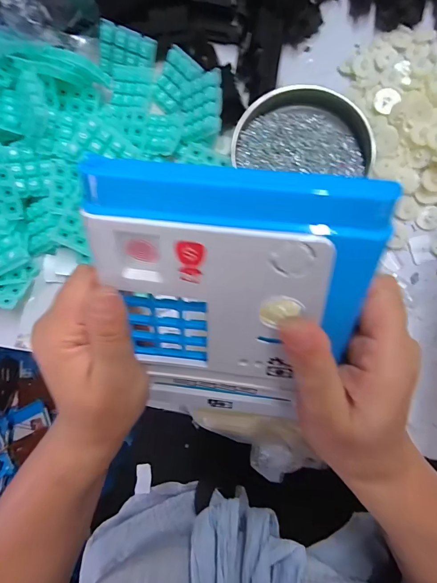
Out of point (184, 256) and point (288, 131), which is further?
point (288, 131)

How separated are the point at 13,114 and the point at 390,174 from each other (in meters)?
0.375

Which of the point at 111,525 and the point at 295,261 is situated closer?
the point at 295,261

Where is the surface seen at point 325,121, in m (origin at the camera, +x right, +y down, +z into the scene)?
(0.112, -0.178, 0.368)

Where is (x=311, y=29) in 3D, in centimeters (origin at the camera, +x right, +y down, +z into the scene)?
(10.2, -28.6, 38.3)

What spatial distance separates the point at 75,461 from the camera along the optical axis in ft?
0.717

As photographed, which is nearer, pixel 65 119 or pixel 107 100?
pixel 65 119

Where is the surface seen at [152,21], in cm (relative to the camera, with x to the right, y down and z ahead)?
(-6.8, -27.9, 36.2)

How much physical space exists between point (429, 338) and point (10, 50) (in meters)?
0.497

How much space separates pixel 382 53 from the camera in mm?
374

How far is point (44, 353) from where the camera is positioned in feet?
0.621

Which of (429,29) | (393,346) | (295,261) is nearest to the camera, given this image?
(295,261)

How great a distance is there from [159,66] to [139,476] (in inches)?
17.82

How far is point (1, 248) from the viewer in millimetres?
333

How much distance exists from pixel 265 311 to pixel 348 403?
0.215 feet

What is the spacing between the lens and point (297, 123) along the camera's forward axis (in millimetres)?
371

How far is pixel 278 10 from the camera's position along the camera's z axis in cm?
36.4

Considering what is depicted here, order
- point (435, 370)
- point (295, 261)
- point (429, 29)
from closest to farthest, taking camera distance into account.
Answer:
point (295, 261), point (435, 370), point (429, 29)

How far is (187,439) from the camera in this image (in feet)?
1.275

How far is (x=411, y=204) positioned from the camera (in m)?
0.351

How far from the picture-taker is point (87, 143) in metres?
0.334

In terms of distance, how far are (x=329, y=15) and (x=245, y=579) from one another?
52.5 cm

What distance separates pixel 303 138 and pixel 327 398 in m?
0.289
